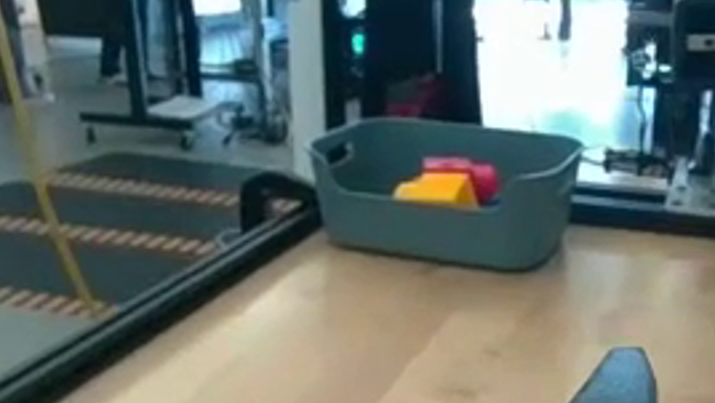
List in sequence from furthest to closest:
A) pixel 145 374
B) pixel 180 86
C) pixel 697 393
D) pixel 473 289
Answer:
pixel 180 86 > pixel 473 289 > pixel 145 374 > pixel 697 393

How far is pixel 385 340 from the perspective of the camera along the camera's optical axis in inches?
20.43

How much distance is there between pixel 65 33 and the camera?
14.110 feet

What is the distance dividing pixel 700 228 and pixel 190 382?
42.2 centimetres

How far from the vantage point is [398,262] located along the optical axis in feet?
2.111

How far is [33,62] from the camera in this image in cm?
455.6

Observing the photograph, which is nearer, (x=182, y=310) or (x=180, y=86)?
(x=182, y=310)

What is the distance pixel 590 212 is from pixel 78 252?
8.757 feet

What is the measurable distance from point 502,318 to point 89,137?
411.9 cm

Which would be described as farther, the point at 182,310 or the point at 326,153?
the point at 326,153

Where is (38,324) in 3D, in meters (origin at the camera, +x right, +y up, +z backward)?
(-0.850, -0.344, -2.610)

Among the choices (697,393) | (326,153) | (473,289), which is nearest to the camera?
(697,393)

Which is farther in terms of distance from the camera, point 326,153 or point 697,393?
point 326,153

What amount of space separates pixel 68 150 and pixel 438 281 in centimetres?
393.1

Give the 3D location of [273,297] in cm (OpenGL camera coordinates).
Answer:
(-5.1, -6.3, -58.7)

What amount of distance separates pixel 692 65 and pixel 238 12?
3.910m

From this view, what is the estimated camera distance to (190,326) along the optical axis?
1.813ft

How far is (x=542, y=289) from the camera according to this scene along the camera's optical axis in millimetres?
579

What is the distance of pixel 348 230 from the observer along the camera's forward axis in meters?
0.672

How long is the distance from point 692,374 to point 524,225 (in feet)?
0.621

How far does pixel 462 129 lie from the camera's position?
0.741 meters

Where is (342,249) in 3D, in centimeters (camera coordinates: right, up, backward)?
(-0.8, -3.7, -67.4)

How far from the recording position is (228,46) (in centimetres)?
436.6
